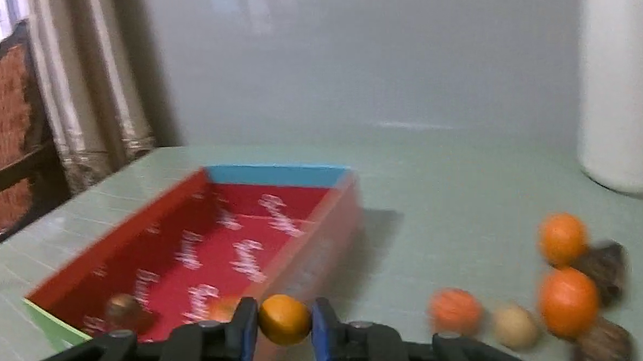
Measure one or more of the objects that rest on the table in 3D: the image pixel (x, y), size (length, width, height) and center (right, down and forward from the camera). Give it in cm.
beige round ball: [515, 327]; [2.9, 1.6, 2.5]; [11.4, 8.6, 20.3] cm

